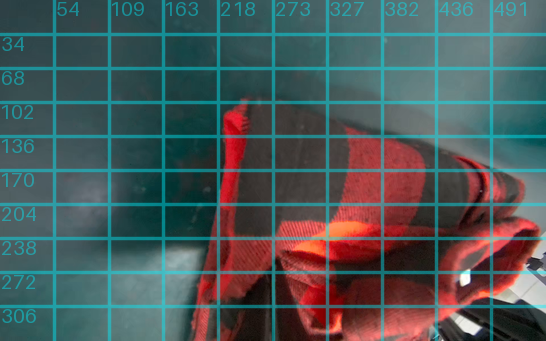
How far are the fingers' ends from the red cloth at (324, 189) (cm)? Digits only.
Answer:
5.1
